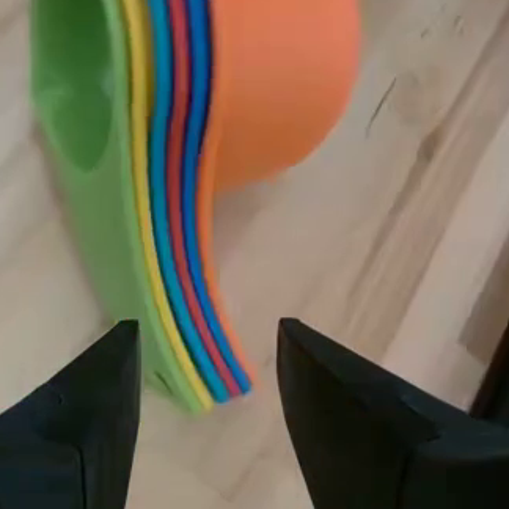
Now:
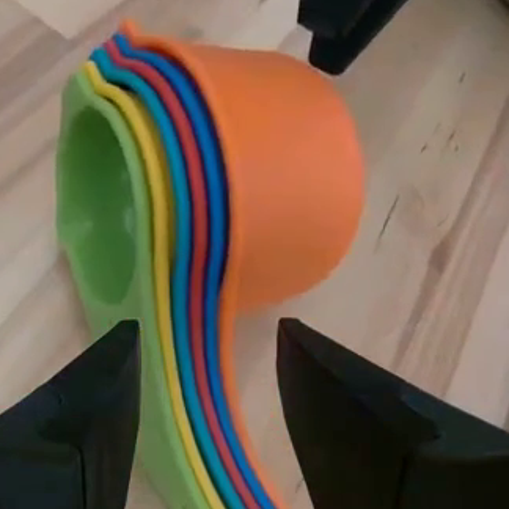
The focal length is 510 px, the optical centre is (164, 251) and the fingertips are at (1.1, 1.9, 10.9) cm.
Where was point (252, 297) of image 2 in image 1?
[233, 168]
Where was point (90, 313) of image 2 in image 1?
[66, 182]
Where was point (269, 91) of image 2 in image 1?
out of view
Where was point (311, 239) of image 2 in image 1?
[300, 108]
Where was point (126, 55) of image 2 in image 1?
out of view
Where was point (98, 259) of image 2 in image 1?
[74, 126]
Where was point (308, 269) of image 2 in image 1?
[294, 137]
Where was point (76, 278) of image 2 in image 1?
[50, 145]
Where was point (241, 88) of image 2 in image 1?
out of view
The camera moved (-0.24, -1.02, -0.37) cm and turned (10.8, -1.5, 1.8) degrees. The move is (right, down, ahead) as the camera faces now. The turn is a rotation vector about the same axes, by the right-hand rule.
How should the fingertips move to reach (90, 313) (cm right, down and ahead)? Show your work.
In image 1: (66, 182)
Lens distortion: small
Without the rotation = (66, 182) rotated by (-10.8, 1.5, -1.8) degrees = (80, 282)
Parallax in y = 282 - 313 = -31 px
Pixels from centre = 282 - 251 = 31 px
Depth = (focal length × move down - pixels from centre × move ahead) / parallax = (510 × (-1.02) - 31 × (-0.37)) / (-31) = (-520.2 - (-11.47)) / (-31) = -508.73 / (-31) = 16.4 cm
Right of the camera = (x - centre x) × depth / focal length = (90 - 164) × 16.4 / 510 = -2.4 cm
Down from the camera = (y - centre y) × depth / focal length = (313 - 251) × 16.4 / 510 = 2.0 cm
Offset = (right, down, depth) - fingertips = (-2.4, 2.0, 16.4) - (1.1, 1.9, 10.9) = (-3.5, 0.1, 5.5) cm
Between the fingers? no
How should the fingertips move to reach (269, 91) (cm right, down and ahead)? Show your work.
In image 1: out of view, so can't triangulate
Depth ≈ 12.6 cm
Right of the camera = (x - centre x) × depth / focal length = (269 - 164) × 12.6 / 510 = 2.6 cm
Down from the camera = (y - centre y) × depth / focal length = (91 - 251) × 12.6 / 510 = -4.0 cm
Offset = (right, down, depth) - fingertips = (2.6, -4.0, 12.6) - (1.1, 1.9, 10.9) = (1.5, -5.9, 1.7) cm
Between the fingers? no
